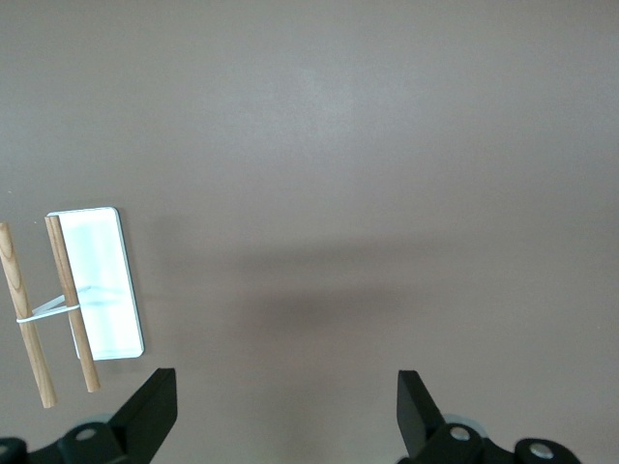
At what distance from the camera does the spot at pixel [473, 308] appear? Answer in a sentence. The camera is 56.1 cm from the spot at pixel [473, 308].
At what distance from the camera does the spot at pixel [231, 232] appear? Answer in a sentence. The camera is 55.2 cm from the spot at pixel [231, 232].
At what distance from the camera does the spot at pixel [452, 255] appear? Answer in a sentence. The camera is 54.8 cm from the spot at pixel [452, 255].
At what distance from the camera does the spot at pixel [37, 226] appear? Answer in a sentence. The camera is 56.1 cm from the spot at pixel [37, 226].
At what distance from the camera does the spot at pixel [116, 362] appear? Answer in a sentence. The camera is 59.7 cm from the spot at pixel [116, 362].
